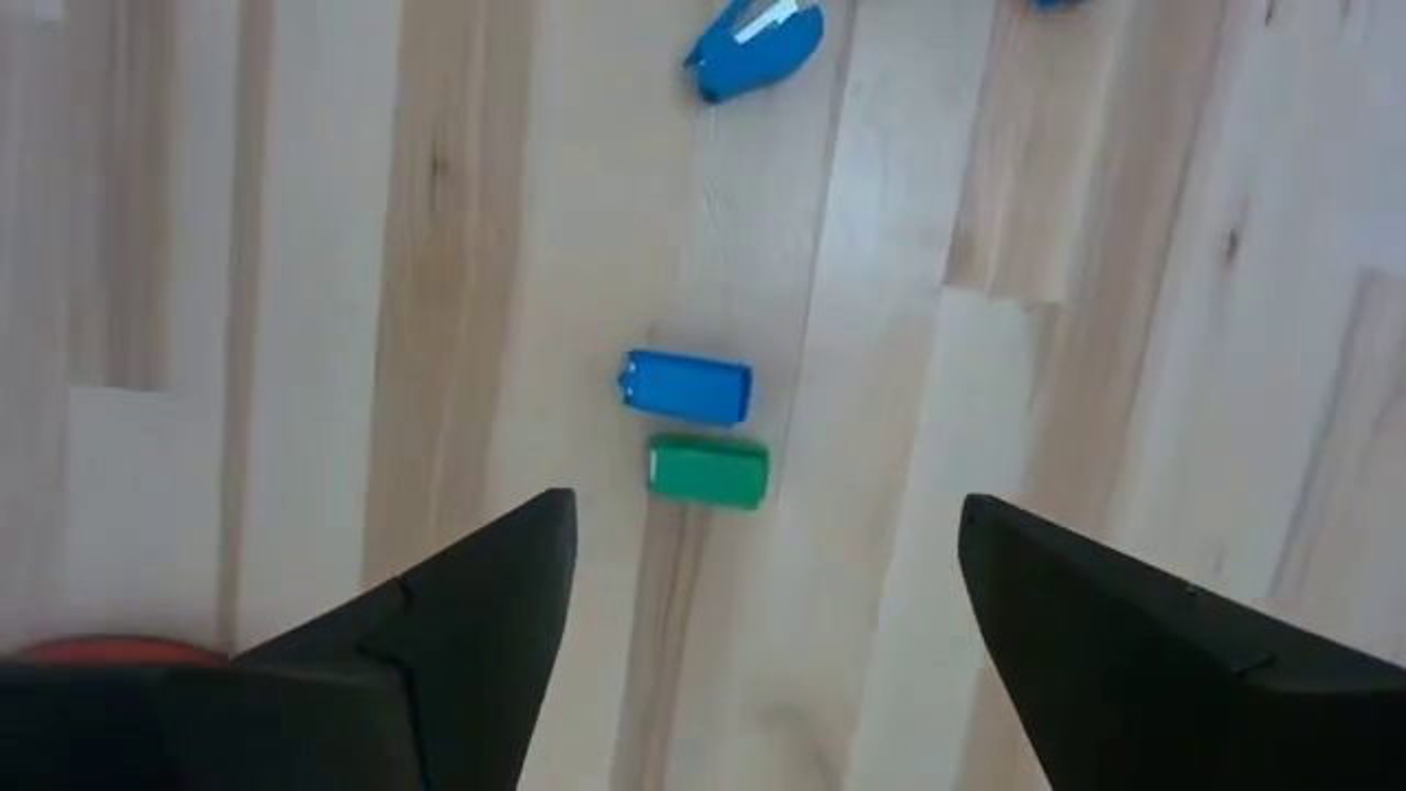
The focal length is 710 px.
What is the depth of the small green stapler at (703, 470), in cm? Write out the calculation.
Real size ≈ 3.6 cm
Opposite edges: (648, 465), (766, 477)
Apparent size = √((766 − 648)² + (477 − 465)²) = 119 px
Depth = focal length × real size ÷ apparent size = 710 × 3.6 ÷ 119 = 21.5 cm
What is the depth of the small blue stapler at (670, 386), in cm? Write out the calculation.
Real size ≈ 4.1 cm
Opposite edges: (618, 378), (750, 398)
Apparent size = √((750 − 618)² + (398 − 378)²) = 134 px
Depth = focal length × real size ÷ apparent size = 710 × 4.1 ÷ 134 = 21.7 cm
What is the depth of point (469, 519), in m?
0.232
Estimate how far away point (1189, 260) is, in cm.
24.4
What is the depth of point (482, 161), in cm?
21.4
